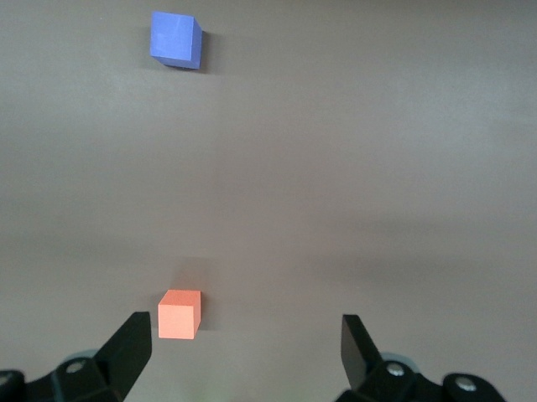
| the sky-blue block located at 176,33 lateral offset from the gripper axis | left: 121 mm |
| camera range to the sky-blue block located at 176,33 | 462 mm |
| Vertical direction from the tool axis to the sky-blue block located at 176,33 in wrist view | up |
